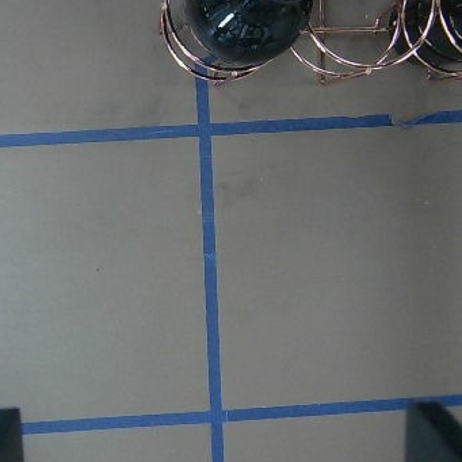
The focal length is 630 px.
You point straight at the bottle at (245, 23) after moving 3 centimetres right and 12 centimetres up.
